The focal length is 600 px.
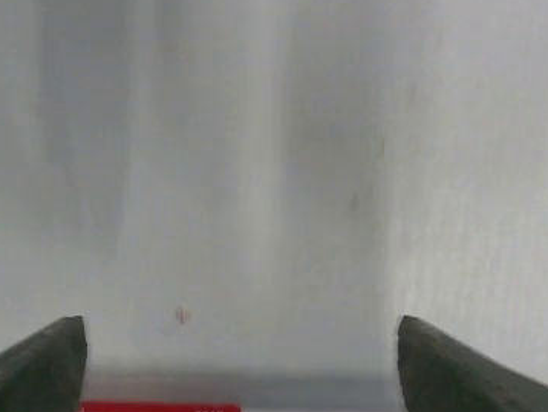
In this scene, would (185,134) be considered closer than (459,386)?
No

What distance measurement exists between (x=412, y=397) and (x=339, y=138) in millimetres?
67

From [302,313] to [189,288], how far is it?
0.104 feet

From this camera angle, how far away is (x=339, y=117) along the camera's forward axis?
158mm

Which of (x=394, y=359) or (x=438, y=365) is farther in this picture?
(x=394, y=359)

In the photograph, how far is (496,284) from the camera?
164 mm

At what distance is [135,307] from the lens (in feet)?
0.53

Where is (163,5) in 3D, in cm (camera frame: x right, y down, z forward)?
(-2.8, -5.0, 15.4)

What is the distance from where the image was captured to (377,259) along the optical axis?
0.533ft

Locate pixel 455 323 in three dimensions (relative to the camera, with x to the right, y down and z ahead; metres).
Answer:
(0.050, 0.033, 0.165)

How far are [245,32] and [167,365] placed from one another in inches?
3.60

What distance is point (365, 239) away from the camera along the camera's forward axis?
0.530 ft

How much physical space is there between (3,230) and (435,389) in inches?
4.64

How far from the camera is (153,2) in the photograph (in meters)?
0.15

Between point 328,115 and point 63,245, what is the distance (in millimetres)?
79

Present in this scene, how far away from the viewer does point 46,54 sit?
15.5cm

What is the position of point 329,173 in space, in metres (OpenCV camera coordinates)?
(0.014, -0.008, 0.160)

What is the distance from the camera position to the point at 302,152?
0.16m

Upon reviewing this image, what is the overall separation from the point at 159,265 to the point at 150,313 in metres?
0.01

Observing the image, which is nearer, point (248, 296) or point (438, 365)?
point (438, 365)

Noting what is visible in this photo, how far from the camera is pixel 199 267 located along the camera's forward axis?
0.530 feet
